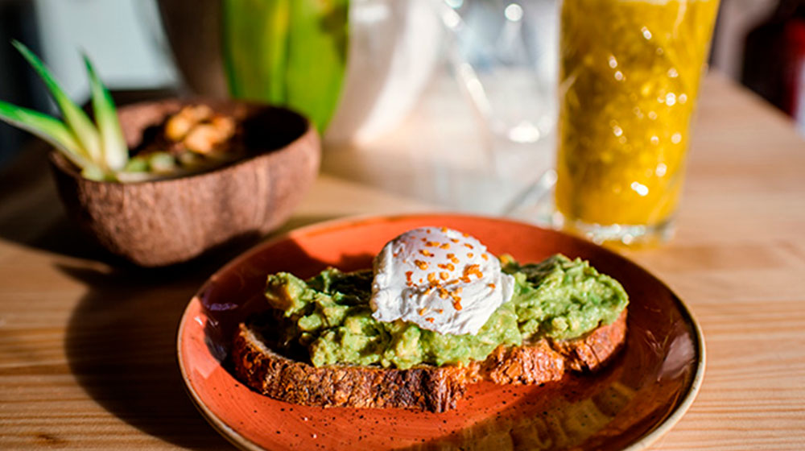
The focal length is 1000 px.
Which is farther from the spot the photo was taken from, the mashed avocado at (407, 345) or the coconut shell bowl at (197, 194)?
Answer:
The coconut shell bowl
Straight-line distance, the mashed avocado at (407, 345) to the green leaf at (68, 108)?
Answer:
Roughly 247 millimetres
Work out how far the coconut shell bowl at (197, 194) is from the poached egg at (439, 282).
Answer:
Roughly 146 millimetres
